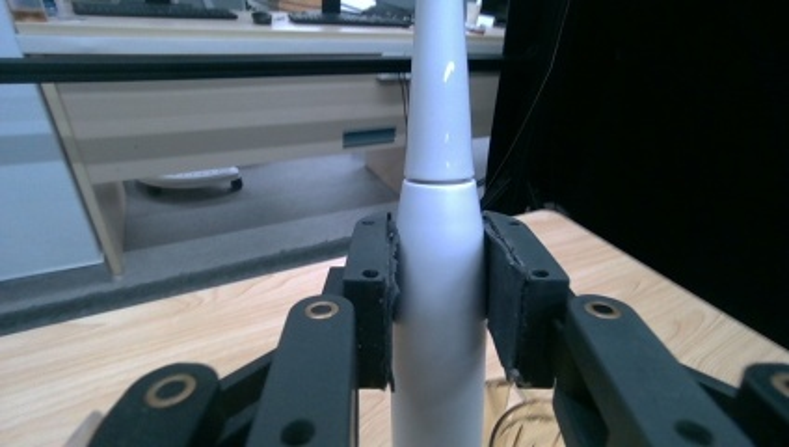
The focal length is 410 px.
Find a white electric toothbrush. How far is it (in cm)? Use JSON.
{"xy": [440, 319], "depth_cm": 9.3}
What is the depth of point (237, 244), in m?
1.438
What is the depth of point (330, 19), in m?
1.419
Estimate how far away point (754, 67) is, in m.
0.821
